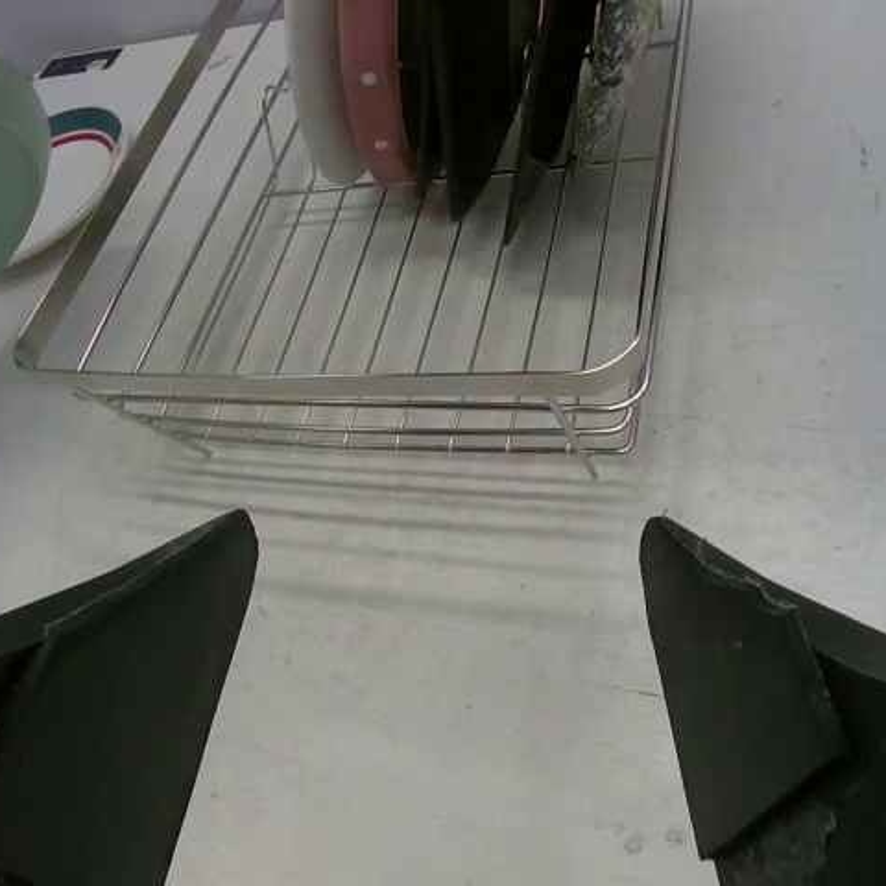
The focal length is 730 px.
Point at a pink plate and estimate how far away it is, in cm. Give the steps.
Location: (371, 111)
Endpoints: (346, 95), (399, 90)
Span in pixels = √((399 - 346)² + (95 - 90)²) = 53 px
Physical span ≈ 2.7 cm
Depth = focal length · physical span / span in pixels = 730 · 2.7 / 53 = 37.2 cm
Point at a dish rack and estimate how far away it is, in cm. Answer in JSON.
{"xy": [274, 305], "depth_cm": 48.5}
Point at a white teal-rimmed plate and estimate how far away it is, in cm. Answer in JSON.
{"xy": [89, 137], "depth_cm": 65.9}
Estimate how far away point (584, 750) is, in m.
0.29
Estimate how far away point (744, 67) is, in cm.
46.4
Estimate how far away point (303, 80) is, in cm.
37.0
